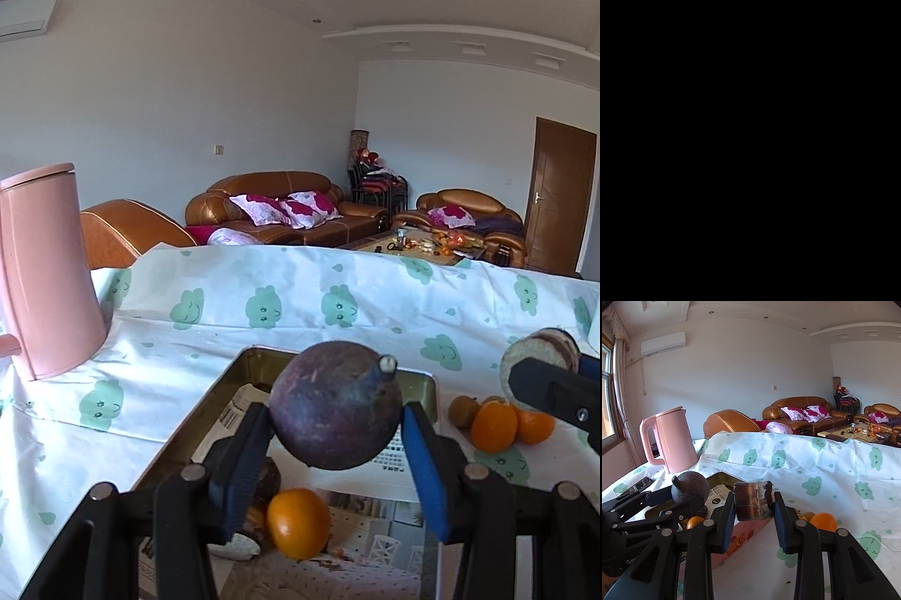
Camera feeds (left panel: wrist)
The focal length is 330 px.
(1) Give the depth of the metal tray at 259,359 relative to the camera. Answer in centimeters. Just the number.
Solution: 25.8
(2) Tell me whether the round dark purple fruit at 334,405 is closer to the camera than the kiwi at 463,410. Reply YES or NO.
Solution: YES.
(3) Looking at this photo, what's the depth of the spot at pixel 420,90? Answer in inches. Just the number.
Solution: 144.3
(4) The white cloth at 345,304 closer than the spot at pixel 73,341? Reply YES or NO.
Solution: NO.
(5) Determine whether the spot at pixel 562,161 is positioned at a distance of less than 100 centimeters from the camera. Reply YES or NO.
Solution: NO.
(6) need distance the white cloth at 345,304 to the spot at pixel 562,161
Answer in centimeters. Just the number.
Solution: 456.8
